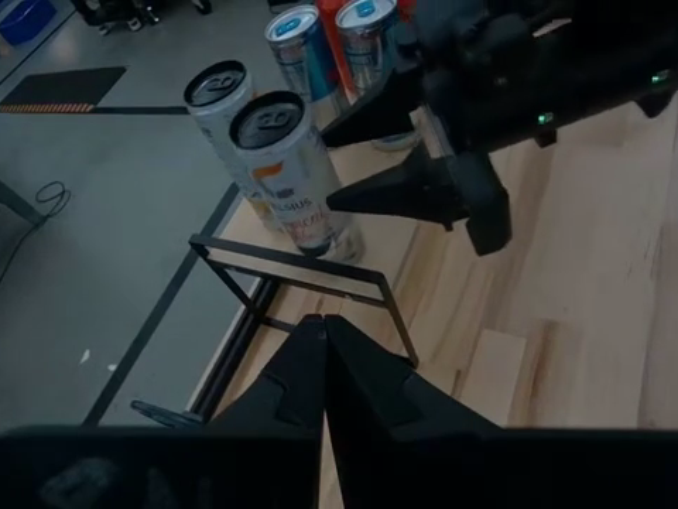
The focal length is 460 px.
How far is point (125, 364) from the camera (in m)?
1.73
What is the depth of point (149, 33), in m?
3.57
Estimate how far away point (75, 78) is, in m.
3.59
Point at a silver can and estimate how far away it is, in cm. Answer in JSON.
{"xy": [276, 136], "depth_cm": 30.1}
